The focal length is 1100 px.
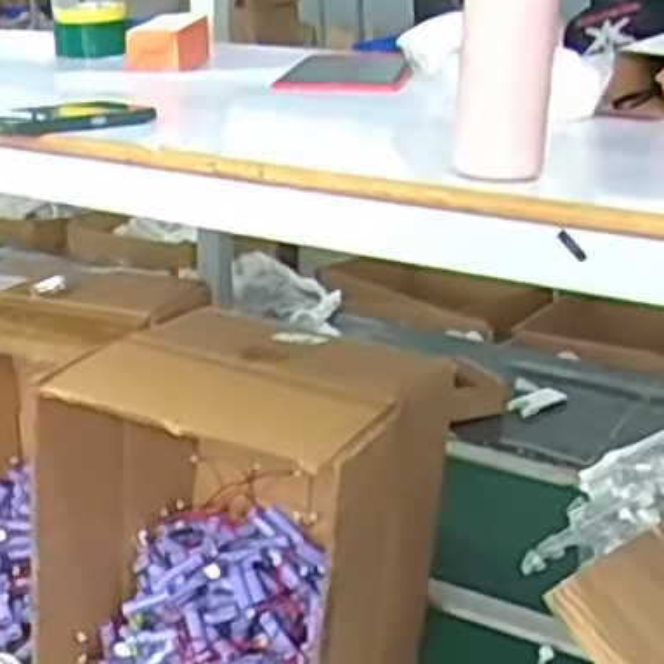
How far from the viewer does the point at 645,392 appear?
205.3 cm

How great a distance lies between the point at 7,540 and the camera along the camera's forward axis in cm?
127.9

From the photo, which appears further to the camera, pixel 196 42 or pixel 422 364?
pixel 196 42

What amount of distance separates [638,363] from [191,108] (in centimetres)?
166.0

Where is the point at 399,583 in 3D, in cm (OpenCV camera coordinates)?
(6.5, 24.2, 107.1)

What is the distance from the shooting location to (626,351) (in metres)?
2.694

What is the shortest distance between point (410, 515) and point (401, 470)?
9.3 cm

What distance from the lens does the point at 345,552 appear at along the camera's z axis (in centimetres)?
89.0

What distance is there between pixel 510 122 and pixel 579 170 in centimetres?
40.7

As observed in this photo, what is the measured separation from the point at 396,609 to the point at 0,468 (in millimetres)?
570

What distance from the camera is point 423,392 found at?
1014 millimetres

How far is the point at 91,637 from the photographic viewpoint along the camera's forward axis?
3.618 ft

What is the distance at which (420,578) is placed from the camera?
1156 millimetres

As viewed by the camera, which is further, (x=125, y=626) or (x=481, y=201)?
(x=125, y=626)

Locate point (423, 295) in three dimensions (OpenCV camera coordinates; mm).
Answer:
(245, -98, 2976)

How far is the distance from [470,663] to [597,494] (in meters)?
0.313

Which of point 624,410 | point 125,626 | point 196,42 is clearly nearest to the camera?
point 125,626

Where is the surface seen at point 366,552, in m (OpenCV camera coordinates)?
(0.029, 0.186, 0.939)

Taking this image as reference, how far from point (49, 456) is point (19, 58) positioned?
1.195m

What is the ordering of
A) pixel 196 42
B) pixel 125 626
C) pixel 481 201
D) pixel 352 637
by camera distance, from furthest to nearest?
pixel 196 42 → pixel 125 626 → pixel 352 637 → pixel 481 201

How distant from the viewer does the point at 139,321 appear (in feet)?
3.765

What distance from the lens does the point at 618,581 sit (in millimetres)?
874

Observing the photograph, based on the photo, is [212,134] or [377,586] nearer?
[377,586]
